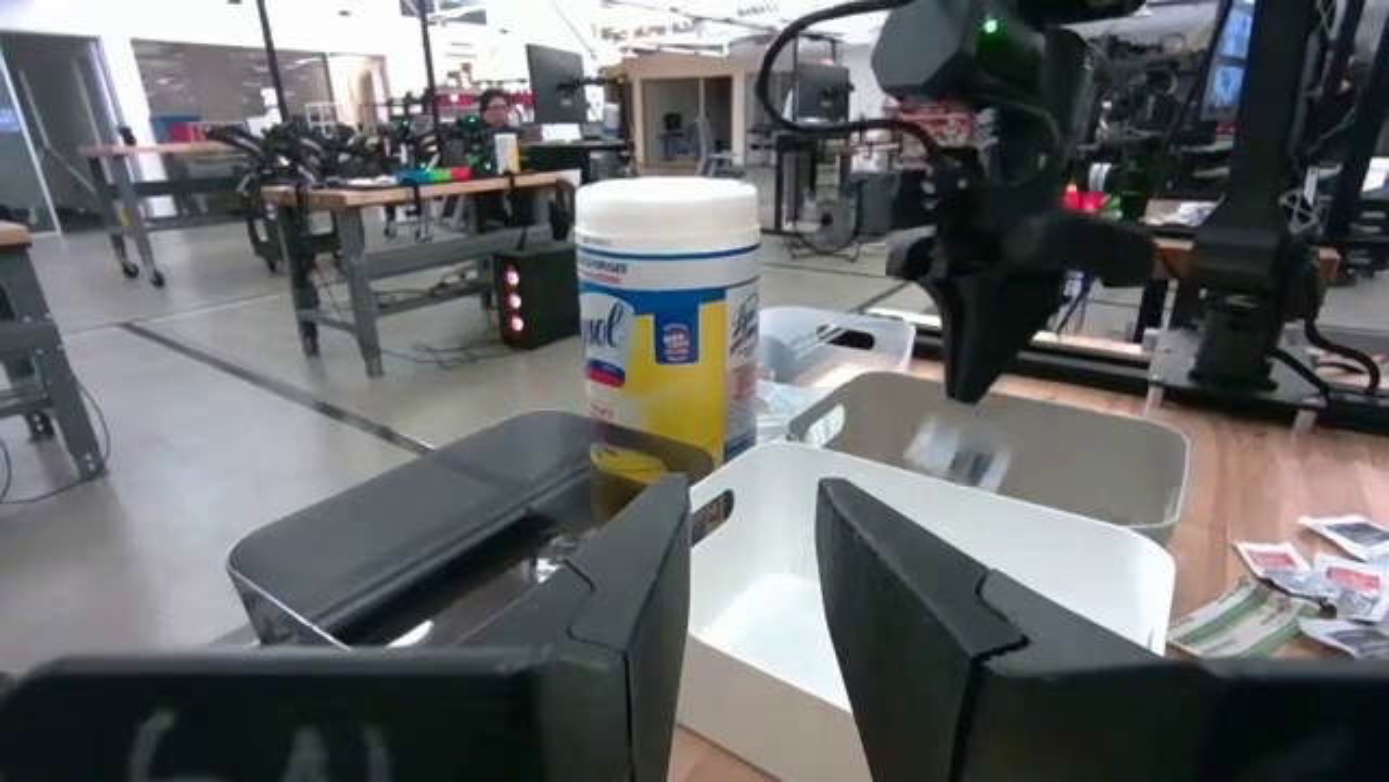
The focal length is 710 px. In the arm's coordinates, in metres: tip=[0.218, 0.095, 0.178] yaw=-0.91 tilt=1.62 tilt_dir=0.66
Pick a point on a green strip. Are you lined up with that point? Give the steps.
Green strip: at (1246, 607)
Going straight down, the gripper lands: below the image
Gap right in the image ≈ 0.281 m
Gap up in the image ≈ 0.224 m
Image right, in the arm's axes = (cos(yaw), sin(yaw)) = (cos(-0.91), sin(-0.91)) = (0.614, -0.790)
Image up, in the arm's axes = (-sin(yaw), cos(yaw)) = (0.790, 0.614)
Move = gap right · image right + gap up · image up = 0.281 · (0.614, -0.790) + 0.224 · (0.790, 0.614) = (0.349, -0.084) m
New position = tip + move = (0.218, 0.095) + (0.349, -0.084) = (0.567, 0.011) m
Length of the move = √(0.349² + (-0.084)²) = 0.359 m
Lined up (within 0.02 m)? 0.359 ≥ 0.02, so no
